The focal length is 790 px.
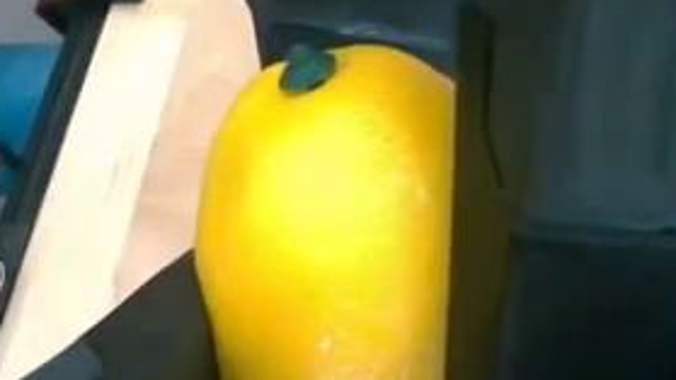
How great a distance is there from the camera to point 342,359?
0.080m

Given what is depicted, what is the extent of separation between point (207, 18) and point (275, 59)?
8.36 inches

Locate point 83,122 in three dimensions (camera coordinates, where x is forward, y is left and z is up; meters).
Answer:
(0.330, 0.106, 0.029)

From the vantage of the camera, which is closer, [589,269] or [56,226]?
[589,269]

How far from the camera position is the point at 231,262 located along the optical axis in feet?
0.274

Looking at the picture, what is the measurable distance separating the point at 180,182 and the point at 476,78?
246 mm

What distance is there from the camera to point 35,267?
30.8 centimetres

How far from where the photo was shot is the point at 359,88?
0.276 ft

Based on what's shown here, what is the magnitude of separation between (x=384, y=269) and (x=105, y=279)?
23.6 cm

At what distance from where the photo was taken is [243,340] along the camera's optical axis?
0.275ft

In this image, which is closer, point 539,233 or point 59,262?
point 539,233

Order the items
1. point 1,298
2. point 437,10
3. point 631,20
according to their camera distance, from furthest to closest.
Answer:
point 1,298 > point 437,10 > point 631,20

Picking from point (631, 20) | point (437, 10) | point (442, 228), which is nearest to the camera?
point (631, 20)

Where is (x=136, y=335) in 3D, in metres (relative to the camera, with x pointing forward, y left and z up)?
(0.077, 0.019, -0.014)

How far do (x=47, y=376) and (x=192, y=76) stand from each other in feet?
0.859

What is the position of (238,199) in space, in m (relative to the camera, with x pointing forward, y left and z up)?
(0.084, 0.010, -0.001)

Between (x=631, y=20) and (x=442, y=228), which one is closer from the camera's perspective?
(x=631, y=20)

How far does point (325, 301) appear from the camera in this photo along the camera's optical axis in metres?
0.079

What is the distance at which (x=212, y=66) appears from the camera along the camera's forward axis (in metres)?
0.319

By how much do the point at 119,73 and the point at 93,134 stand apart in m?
0.029

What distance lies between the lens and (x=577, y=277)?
0.064 meters

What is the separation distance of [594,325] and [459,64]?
2.6cm

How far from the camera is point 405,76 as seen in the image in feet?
0.284
